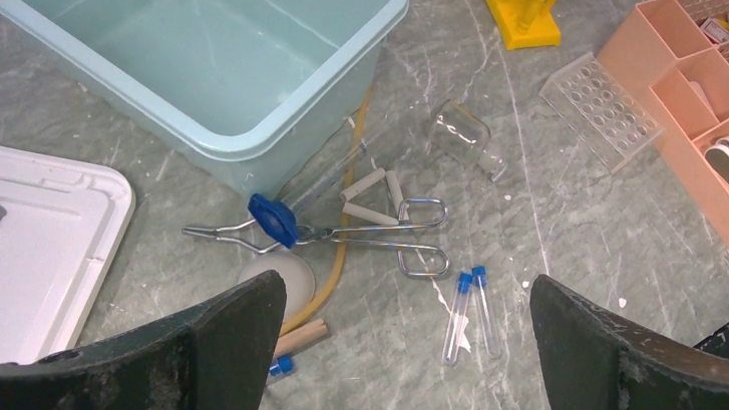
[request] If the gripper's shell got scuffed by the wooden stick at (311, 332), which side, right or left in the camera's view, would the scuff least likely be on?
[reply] right
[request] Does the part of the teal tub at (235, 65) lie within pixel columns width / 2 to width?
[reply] no
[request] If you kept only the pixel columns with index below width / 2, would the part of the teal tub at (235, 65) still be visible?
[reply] yes
